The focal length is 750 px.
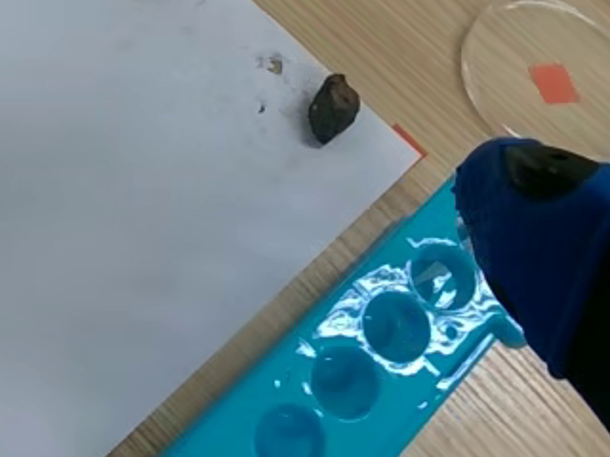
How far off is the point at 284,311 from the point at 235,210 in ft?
0.142

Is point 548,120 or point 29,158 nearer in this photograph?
point 29,158

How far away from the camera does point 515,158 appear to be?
10.4cm

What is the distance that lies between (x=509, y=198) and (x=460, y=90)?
0.815ft

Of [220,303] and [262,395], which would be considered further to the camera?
[220,303]

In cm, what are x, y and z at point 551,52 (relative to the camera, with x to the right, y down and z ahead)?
(11.8, -8.5, 36.2)

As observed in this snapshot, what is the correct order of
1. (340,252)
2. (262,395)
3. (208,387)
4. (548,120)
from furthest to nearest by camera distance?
(548,120) → (340,252) → (208,387) → (262,395)

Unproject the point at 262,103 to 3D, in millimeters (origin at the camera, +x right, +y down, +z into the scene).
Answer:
(-18, -53, 313)

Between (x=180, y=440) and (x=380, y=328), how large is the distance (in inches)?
2.47

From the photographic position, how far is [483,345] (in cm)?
22.3

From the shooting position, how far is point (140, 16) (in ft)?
1.029

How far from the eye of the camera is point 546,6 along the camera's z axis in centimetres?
37.2

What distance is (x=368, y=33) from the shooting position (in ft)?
1.119

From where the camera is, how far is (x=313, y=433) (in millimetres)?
200

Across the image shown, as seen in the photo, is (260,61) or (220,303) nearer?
(220,303)

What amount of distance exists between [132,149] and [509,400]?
0.172 meters

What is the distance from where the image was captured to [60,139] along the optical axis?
0.285m

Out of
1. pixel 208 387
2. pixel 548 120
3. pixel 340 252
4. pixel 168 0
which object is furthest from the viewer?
pixel 548 120

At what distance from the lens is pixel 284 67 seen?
32.2 centimetres

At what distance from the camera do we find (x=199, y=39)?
317mm

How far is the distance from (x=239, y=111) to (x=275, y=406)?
14.7 cm

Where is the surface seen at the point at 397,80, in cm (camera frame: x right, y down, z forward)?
(4.1, -6.7, 33.5)

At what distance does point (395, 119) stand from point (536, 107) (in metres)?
0.069
